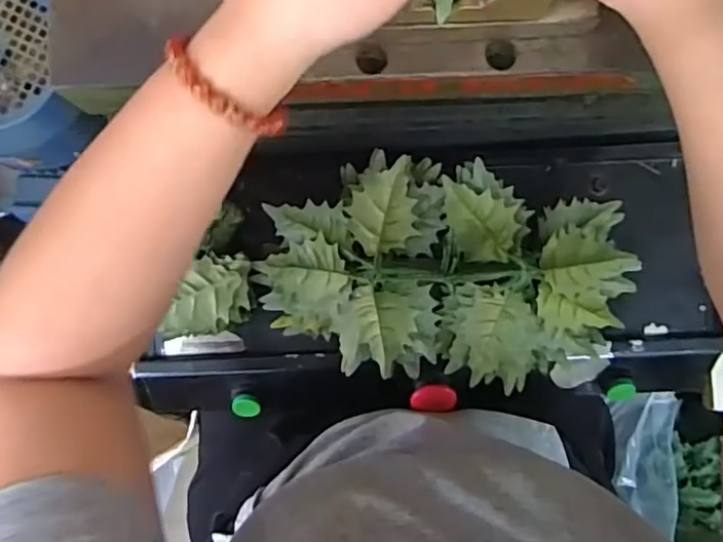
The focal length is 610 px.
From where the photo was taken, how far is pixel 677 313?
1.739ft

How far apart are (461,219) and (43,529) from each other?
1.132ft

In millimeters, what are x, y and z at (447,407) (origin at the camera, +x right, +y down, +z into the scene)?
(74, 117, 524)

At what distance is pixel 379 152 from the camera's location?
0.478 metres

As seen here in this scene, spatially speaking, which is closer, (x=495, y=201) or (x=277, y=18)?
(x=277, y=18)

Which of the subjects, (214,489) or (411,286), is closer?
(411,286)

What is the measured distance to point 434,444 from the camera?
15.85 inches

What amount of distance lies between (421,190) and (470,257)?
0.067 meters

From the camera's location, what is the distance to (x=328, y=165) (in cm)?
52.0

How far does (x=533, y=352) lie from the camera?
50.1 centimetres

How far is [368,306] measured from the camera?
475 millimetres

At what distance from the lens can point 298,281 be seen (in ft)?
1.591

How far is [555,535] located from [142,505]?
0.196m

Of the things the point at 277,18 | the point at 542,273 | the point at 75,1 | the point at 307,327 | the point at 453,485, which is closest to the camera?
the point at 277,18

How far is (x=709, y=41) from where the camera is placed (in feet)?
1.020

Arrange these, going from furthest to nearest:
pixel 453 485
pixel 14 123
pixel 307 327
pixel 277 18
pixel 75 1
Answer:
pixel 14 123, pixel 307 327, pixel 75 1, pixel 453 485, pixel 277 18

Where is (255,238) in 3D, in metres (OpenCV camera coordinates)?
(-0.091, -0.028, 0.523)

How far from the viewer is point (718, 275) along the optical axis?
1.148 ft

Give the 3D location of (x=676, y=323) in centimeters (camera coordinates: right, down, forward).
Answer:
(27.3, 4.6, 52.9)

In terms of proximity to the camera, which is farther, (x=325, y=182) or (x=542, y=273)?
(x=325, y=182)

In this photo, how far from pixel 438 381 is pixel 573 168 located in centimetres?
21.9

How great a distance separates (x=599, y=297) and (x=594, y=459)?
205 mm

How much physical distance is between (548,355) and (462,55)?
9.78 inches
